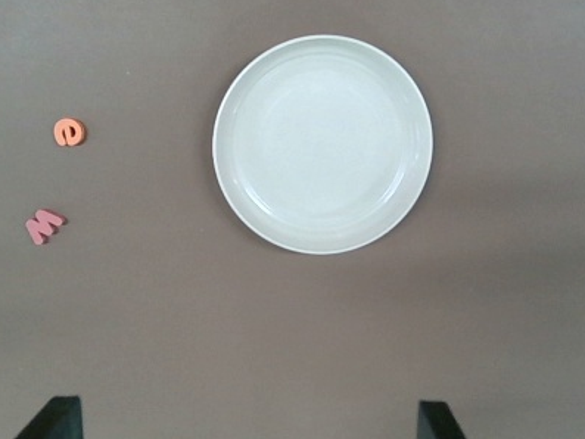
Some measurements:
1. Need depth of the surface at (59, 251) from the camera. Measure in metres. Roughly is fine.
0.55 metres.
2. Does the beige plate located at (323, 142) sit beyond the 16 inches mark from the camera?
Yes.
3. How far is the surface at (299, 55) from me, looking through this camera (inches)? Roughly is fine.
20 inches.
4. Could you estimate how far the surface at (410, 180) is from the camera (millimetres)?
529 millimetres.
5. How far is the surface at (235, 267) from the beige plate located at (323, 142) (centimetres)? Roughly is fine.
15 centimetres.
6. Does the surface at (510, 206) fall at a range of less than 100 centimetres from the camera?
Yes.
